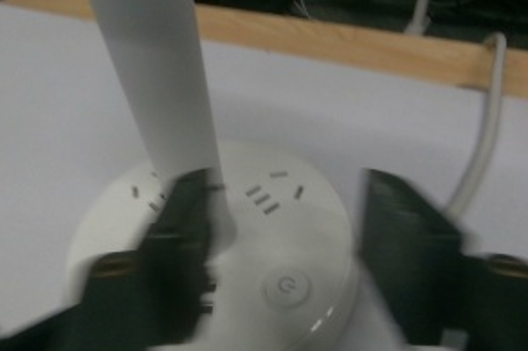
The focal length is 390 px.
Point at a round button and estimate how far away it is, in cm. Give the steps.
Pixel: (287, 281)
Edges: (264, 288), (309, 288)
Span in the image = 309 − 264 = 45 px
Physical span ≈ 1.6 cm
Depth = focal length × physical span / span in the image = 390 × 1.6 / 45 = 13.9 cm
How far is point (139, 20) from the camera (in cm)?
8.6
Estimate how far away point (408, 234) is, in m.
0.072
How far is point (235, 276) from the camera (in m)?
0.143
